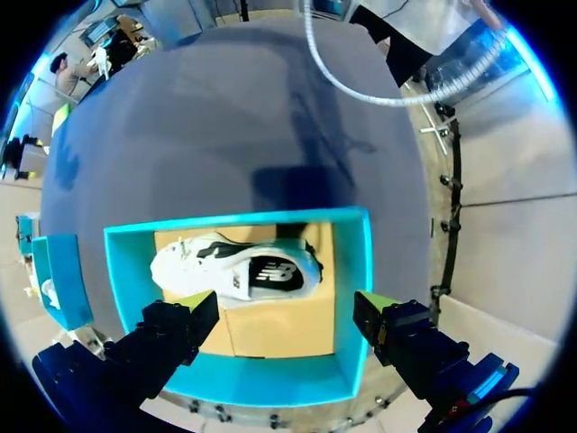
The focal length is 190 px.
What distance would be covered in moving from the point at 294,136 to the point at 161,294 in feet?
1.389

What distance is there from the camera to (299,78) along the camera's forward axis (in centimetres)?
34.2

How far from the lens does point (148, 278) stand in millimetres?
287

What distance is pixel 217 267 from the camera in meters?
0.233

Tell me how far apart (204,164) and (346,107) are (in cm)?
31.8

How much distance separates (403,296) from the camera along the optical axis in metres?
0.338

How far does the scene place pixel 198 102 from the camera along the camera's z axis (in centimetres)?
33.8

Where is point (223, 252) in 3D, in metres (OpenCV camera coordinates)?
(-0.090, 0.044, 0.257)

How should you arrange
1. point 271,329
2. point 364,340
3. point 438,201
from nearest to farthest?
point 364,340
point 271,329
point 438,201

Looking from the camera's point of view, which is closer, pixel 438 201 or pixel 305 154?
pixel 305 154

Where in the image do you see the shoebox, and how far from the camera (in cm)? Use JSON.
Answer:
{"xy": [353, 271], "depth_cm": 24.0}

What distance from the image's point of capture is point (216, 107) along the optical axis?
0.338 metres

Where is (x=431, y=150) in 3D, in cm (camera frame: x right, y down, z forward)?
(118.7, -58.1, 115.8)

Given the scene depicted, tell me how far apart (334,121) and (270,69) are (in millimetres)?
202

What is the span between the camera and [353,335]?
22.8 cm

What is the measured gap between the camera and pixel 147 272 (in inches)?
11.29

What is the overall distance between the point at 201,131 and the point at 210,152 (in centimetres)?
6.0

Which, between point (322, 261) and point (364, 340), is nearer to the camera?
point (364, 340)
